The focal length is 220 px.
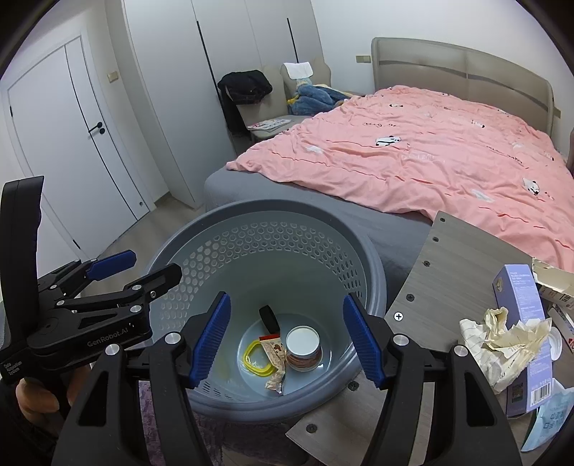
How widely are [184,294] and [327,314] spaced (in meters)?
0.231

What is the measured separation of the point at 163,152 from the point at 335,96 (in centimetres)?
131.7

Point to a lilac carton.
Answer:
(520, 308)

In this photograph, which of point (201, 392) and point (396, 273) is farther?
point (396, 273)

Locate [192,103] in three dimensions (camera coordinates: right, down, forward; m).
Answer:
(-0.665, -0.962, 1.227)

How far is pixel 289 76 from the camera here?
5.032ft

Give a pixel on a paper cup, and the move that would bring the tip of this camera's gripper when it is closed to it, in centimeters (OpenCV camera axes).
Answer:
[303, 346], offset (2.4, 12.9, 18.6)

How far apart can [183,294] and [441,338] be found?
0.310 m

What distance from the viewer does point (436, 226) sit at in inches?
9.18

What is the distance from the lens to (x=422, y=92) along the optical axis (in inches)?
50.18

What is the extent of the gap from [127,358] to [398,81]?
2371 millimetres

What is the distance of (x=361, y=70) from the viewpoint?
1.776m

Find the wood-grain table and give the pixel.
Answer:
[463, 257]

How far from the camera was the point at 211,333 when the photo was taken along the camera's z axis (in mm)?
86

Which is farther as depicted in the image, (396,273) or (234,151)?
(234,151)

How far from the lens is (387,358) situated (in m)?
0.068

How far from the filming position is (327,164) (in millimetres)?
619

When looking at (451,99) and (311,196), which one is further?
(451,99)

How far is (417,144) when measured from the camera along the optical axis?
2.009ft

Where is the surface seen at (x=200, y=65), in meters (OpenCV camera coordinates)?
(-0.621, -1.244, 1.109)
